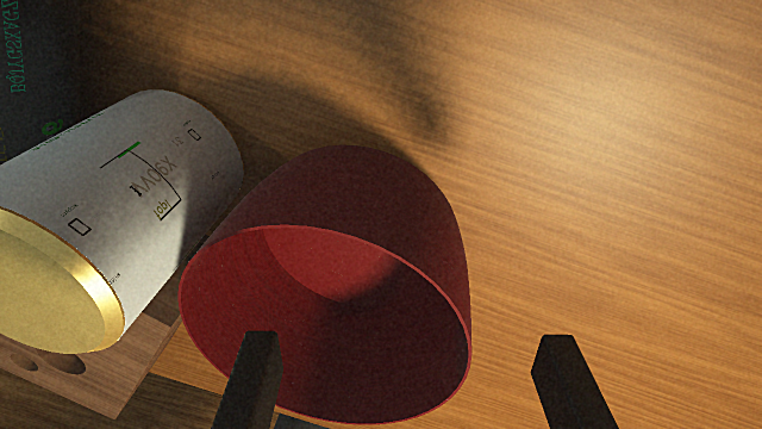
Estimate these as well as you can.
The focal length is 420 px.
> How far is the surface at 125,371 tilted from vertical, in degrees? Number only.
90
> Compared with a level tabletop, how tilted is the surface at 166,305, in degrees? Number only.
90
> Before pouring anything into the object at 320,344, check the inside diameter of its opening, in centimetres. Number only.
12.9
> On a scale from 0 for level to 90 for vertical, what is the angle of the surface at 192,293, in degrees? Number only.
90
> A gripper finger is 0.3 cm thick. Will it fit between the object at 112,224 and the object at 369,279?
Yes
